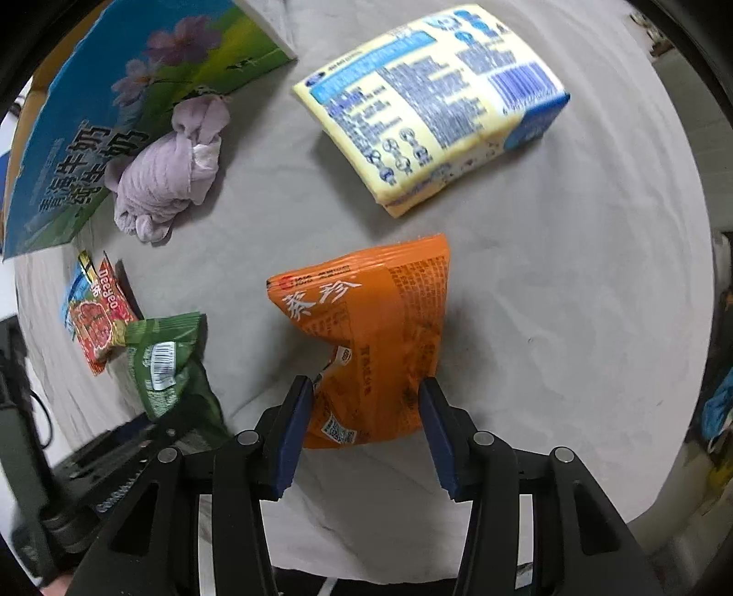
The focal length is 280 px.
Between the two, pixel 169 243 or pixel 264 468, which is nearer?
pixel 264 468

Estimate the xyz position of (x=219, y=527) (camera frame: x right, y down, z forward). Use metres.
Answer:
(-0.031, 0.046, 0.041)

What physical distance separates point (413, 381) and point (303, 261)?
81mm

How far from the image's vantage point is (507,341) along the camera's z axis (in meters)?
0.133

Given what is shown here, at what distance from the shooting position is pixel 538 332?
12.9cm

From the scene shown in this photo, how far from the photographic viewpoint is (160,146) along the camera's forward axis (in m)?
0.119

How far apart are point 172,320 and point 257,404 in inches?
3.16

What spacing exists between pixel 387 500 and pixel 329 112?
22.8 centimetres

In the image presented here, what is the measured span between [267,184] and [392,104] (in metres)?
0.085

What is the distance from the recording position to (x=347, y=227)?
0.136 meters

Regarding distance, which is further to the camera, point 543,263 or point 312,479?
point 312,479

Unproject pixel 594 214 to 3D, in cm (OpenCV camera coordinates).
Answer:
(12.4, -5.1, 10.8)

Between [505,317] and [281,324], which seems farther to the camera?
[281,324]

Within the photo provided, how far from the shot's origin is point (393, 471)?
0.162 m

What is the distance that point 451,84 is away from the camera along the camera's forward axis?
7.6 cm

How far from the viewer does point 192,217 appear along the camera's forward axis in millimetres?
151

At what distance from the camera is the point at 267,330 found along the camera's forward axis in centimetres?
15.7

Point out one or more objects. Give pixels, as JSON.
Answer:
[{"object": "orange snack packet", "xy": [371, 339]}]
